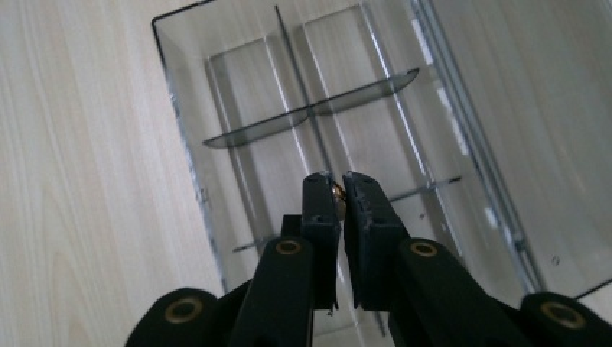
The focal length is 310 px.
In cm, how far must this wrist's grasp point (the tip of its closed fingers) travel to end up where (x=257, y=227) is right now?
8.4

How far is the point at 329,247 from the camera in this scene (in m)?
0.074

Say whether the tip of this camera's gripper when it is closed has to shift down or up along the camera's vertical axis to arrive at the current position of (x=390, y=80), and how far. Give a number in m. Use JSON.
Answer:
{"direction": "up", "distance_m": 0.054}

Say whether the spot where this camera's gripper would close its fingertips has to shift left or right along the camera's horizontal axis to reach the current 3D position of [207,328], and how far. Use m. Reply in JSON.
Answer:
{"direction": "left", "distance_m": 0.025}

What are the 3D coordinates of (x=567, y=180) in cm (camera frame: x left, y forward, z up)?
(-14.5, 17.1, -0.4)

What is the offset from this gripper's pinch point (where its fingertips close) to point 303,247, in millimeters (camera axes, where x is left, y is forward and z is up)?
(9, -43, -10)

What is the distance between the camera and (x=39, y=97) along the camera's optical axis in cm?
20.4

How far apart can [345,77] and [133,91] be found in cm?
13.4

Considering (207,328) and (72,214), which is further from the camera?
(72,214)

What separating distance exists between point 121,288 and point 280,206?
10.9 cm

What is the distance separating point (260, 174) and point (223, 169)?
2.3 centimetres

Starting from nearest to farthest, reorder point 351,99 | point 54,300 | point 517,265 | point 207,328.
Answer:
1. point 207,328
2. point 517,265
3. point 351,99
4. point 54,300

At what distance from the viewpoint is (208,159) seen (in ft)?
0.624

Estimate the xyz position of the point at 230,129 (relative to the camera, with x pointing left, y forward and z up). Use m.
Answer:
(0.046, 0.191, 0.027)

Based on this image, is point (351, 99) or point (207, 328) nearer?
point (207, 328)

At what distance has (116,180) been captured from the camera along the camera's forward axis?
0.638 feet

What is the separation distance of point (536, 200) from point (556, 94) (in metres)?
0.061

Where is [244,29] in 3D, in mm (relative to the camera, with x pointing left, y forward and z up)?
(38, 196, 90)

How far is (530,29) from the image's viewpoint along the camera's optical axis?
0.181 meters

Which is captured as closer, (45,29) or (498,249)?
(498,249)

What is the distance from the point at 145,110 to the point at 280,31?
0.099m

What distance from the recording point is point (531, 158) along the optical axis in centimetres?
17.4

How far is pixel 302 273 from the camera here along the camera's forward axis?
6.1 centimetres

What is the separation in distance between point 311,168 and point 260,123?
40 mm

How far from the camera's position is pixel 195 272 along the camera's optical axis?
7.29 inches

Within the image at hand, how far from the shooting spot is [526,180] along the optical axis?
0.173 m

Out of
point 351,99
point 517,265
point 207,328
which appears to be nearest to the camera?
point 207,328
